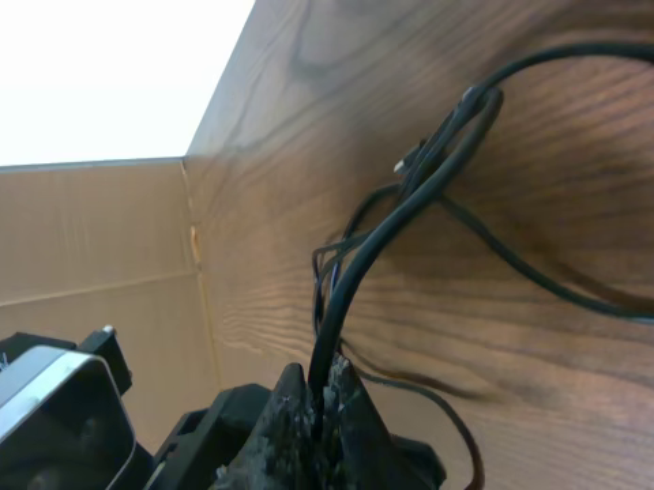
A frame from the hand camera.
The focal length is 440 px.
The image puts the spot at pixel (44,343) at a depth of 5.4 inches.
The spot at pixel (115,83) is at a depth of 20.9 inches.
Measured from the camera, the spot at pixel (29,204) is 27.9 inches away.
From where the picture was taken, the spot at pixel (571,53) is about 6.5 inches away.
